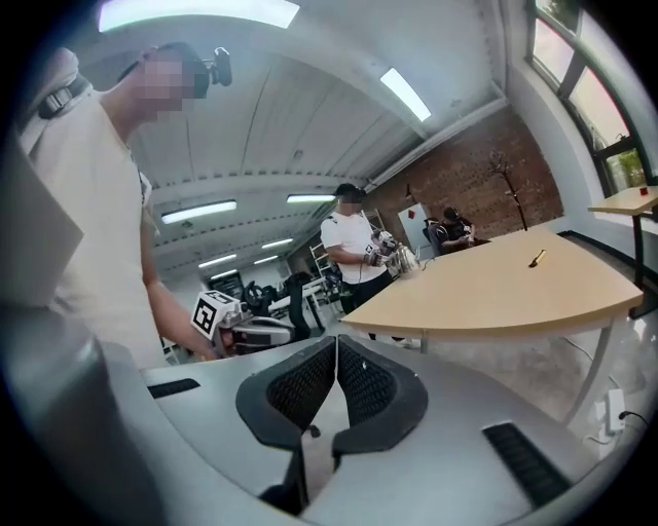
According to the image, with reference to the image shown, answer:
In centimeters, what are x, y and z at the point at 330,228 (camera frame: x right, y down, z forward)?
(-3.3, -25.6, 119.9)

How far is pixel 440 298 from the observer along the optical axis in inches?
18.81

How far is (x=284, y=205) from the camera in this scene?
11.781 feet

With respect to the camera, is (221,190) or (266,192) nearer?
(221,190)

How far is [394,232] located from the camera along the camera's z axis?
378.5 cm

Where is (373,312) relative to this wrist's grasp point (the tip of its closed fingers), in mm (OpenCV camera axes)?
(170, 162, 515)

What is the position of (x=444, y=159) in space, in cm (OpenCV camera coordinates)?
(218.6, -202.6, 238.7)

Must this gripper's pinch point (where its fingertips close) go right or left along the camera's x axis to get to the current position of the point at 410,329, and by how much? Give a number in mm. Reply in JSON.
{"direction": "right", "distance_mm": 229}

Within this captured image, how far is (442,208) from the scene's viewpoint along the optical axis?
2766 millimetres

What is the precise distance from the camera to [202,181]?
1.653 metres

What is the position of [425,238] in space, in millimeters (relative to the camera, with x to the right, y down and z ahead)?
(1705, -425, 2686)

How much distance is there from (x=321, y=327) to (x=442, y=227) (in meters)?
2.481

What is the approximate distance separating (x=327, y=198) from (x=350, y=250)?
2.399m

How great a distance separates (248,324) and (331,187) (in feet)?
12.112

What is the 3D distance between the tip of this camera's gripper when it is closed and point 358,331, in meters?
0.613

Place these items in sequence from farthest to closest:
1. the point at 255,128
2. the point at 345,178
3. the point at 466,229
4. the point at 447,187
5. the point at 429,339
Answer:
the point at 345,178 → the point at 447,187 → the point at 466,229 → the point at 255,128 → the point at 429,339

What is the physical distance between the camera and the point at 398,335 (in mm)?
461

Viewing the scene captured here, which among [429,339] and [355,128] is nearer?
[429,339]

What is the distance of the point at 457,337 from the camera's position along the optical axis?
31.1 centimetres

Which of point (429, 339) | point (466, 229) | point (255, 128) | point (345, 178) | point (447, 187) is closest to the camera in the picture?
point (429, 339)

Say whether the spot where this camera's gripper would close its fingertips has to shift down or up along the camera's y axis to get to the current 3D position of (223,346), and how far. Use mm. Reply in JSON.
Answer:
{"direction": "down", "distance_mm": 93}

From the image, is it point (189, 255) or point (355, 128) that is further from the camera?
point (189, 255)

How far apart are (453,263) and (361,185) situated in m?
3.437

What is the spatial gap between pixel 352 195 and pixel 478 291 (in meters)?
1.068

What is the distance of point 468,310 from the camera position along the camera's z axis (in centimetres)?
33.1

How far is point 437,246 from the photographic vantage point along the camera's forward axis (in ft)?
6.936

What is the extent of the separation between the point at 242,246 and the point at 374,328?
5461mm
